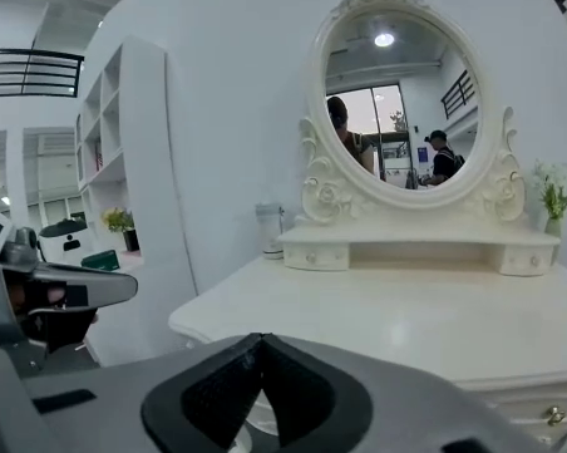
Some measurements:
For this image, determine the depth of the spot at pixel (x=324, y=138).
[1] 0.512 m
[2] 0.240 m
[1] 0.512 m
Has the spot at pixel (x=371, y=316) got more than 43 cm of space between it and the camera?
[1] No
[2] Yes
[1] No
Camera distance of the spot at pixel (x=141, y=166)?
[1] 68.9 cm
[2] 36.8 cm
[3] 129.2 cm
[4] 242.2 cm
[1] 68.9 cm
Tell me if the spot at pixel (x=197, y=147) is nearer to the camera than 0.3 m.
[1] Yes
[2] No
[2] No
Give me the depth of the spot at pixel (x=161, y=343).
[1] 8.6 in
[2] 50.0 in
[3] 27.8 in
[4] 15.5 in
[3] 27.8 in
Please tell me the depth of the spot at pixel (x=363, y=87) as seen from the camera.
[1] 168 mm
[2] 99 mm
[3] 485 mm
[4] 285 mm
[3] 485 mm
